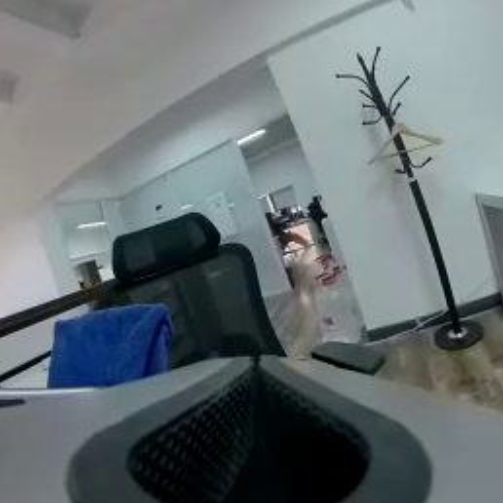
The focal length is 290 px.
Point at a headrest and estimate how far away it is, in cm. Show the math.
Position in the image: (174, 244)
Edges: (113, 264), (217, 230)
Size in pixels = sqrt((217 - 113)^2 + (264 - 230)^2) = 109 px
True size ≈ 34.6 cm
Distance from the camera = focal length * true size / size in pixels = 290 * 34.6 / 109 = 92.1 cm
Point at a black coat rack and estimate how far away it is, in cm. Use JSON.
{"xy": [459, 334], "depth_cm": 147.9}
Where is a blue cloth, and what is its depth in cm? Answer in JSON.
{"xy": [117, 344], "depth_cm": 17.4}
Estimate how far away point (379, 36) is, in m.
1.661
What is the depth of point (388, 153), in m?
1.613
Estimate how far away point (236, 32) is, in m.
1.959
